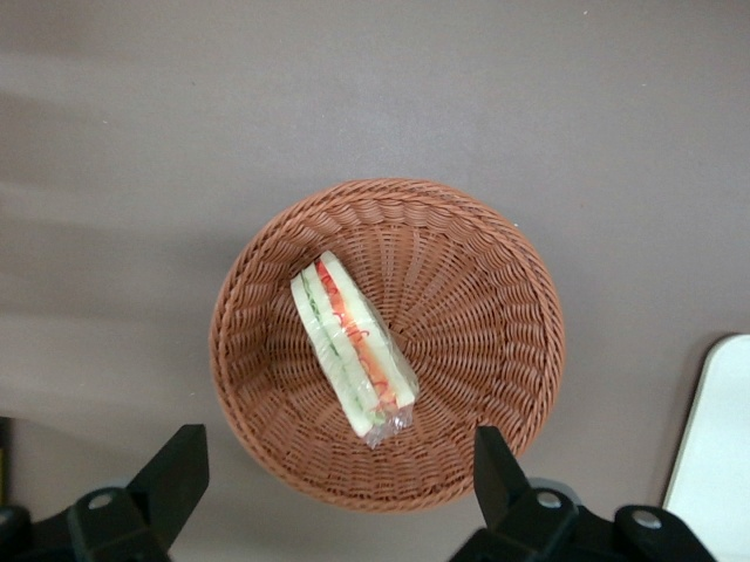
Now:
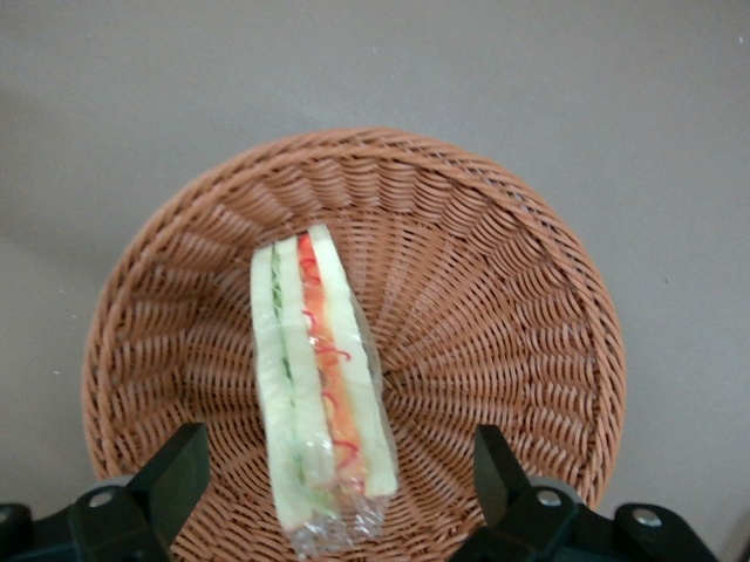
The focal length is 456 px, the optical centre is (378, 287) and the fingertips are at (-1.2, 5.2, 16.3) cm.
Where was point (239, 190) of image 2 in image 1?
[270, 250]
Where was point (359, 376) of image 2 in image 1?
[377, 342]
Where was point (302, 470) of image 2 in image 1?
[360, 403]
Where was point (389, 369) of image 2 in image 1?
[401, 328]
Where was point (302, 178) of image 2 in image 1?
[305, 227]
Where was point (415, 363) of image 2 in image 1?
[417, 319]
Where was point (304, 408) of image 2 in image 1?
[350, 370]
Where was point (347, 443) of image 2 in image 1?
[380, 382]
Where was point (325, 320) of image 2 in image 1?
[347, 314]
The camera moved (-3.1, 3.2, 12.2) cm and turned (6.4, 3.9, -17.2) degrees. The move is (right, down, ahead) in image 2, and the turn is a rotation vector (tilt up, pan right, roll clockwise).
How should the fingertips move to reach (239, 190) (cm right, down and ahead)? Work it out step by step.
Same point in image 1: (270, 250)
Lens distortion: small
Without the rotation = (270, 250) rotated by (-6.4, -3.9, 17.2) degrees = (246, 265)
Parallax in y = 265 − 190 = 75 px
Pixels from centre = 265 − 287 = -22 px
Depth = (focal length × move down − pixels from centre × move ahead) ÷ parallax = (456 × 3.2 − (-22) × 12.2) ÷ 75 = (1459.2 − (-268.4)) ÷ 75 = 1727.6 ÷ 75 = 23.0 cm
Right of the camera = (x − centre x) × depth ÷ focal length = (239 − 378) × 23.0 ÷ 456 = -7.0 cm
Down from the camera = (y − centre y) × depth ÷ focal length = (190 − 287) × 23.0 ÷ 456 = -4.9 cm
From the fingertips = (right, down, depth) − fingertips = (-7.0, -4.9, 23.0) − (-1.2, 5.2, 16.3) = (-5.8, -10.1, 6.7) cm
Between the fingers? no
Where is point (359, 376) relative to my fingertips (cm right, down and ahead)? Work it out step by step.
Same point in image 1: (377, 342)
Lens distortion: small
Without the rotation = (377, 342) rotated by (-6.4, -3.9, 17.2) degrees = (322, 387)
Parallax in x = 322 − 359 = -37 px
Pixels from centre = 322 − 378 = -56 px
Depth = (focal length × move right − pixels from centre × move ahead) ÷ parallax = (456 × (-3.1) − (-56) × 12.2) ÷ (-37) = (-1413.6 − (-683.2)) ÷ (-37) = -730.4 ÷ (-37) = 19.7 cm
Right of the camera = (x − centre x) × depth ÷ focal length = (359 − 378) × 19.7 ÷ 456 = -0.8 cm
Down from the camera = (y − centre y) × depth ÷ focal length = (376 − 287) × 19.7 ÷ 456 = 3.8 cm
From the fingertips = (right, down, depth) − fingertips = (-0.8, 3.8, 19.7) − (-1.2, 5.2, 16.3) = (0.4, -1.4, 3.4) cm
Between the fingers? no
